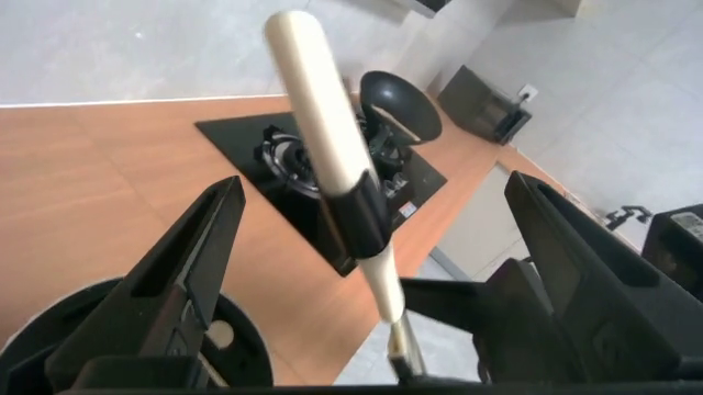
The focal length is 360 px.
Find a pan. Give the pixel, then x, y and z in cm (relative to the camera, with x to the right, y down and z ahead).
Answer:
(401, 104), at (13.4, -25.8, 96.3)

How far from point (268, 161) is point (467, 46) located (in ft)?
3.966

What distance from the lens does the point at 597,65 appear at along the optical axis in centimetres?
139.1

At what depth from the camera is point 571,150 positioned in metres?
1.492

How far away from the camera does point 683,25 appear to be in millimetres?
1244

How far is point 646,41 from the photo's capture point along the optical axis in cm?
130.1

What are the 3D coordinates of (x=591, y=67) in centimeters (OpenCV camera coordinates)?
(94.8, -52.7, 140.1)

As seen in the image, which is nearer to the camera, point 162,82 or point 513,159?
point 162,82

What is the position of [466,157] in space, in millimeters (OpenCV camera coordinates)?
(401, -152, 1252)

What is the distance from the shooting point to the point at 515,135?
1.585m

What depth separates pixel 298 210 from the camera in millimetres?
630

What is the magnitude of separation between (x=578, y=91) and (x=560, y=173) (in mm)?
341

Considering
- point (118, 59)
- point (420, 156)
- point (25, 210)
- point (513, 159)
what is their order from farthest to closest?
point (513, 159), point (420, 156), point (118, 59), point (25, 210)

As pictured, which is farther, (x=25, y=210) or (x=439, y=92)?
(x=439, y=92)

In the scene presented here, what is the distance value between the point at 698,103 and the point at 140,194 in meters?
1.765

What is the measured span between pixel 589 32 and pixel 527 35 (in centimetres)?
22.0

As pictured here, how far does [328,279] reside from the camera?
574 millimetres

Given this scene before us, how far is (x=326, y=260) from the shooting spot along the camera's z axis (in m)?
0.594
